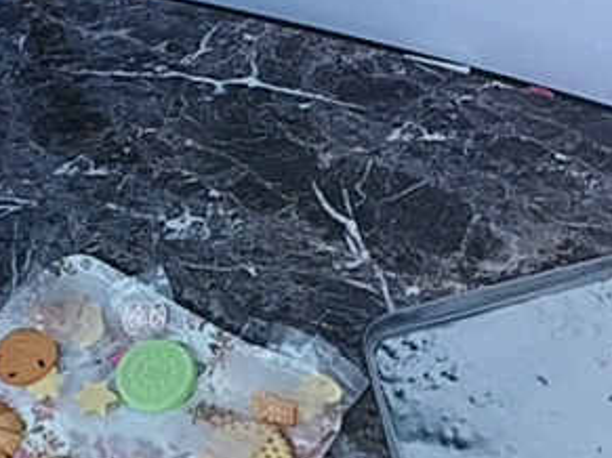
In a right-to-left scan of the image, is the green round cookie met after or before the midpoint?
Options: after | before
Answer:
after
From the middle of the image, which direction, left or right, should a sideways sweep go so that it meets the green round cookie on its way to the border?
Options: right | left
Answer:
left
